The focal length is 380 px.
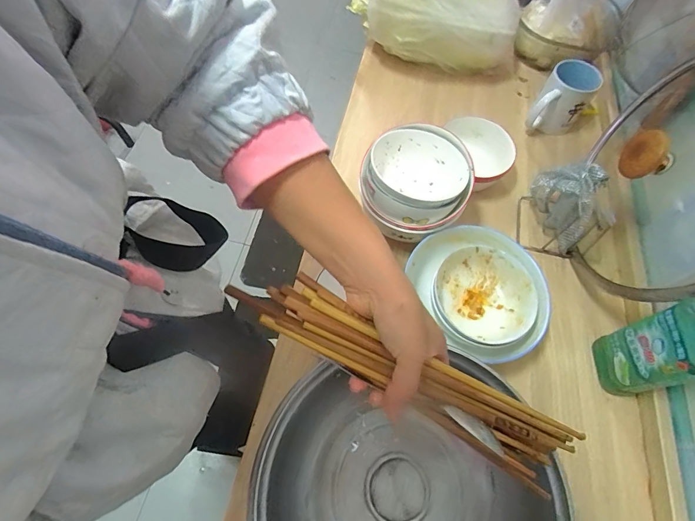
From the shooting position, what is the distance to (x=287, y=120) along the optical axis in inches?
9.79

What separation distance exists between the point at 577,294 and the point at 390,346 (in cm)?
42.0

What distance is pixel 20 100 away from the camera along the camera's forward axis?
16.2 centimetres

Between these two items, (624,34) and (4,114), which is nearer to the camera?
(4,114)

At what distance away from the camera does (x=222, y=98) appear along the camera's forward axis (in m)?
0.232

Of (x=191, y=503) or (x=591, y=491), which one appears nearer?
(x=591, y=491)

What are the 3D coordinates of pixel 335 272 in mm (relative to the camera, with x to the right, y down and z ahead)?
(-9, 9, 280)

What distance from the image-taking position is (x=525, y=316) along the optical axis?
1.506 ft

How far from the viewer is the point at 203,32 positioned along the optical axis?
215 mm

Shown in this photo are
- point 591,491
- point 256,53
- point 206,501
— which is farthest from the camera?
point 206,501

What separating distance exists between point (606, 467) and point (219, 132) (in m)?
0.561

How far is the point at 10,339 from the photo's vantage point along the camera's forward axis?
151 mm

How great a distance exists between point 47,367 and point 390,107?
2.241ft

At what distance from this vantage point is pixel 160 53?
206 mm

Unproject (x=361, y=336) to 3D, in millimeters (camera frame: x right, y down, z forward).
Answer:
(10, 57, 284)

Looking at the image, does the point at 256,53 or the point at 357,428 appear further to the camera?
the point at 357,428

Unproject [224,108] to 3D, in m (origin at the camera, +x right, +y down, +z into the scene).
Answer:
(-0.077, -0.094, 0.234)

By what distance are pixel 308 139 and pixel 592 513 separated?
1.755ft

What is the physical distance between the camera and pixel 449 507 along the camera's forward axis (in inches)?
15.32

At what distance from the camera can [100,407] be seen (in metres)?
0.294

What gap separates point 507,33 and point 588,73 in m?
0.150

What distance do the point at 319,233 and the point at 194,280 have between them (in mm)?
190

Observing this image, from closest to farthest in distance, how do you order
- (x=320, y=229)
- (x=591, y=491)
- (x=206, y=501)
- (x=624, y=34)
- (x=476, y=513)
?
(x=320, y=229) → (x=476, y=513) → (x=591, y=491) → (x=624, y=34) → (x=206, y=501)
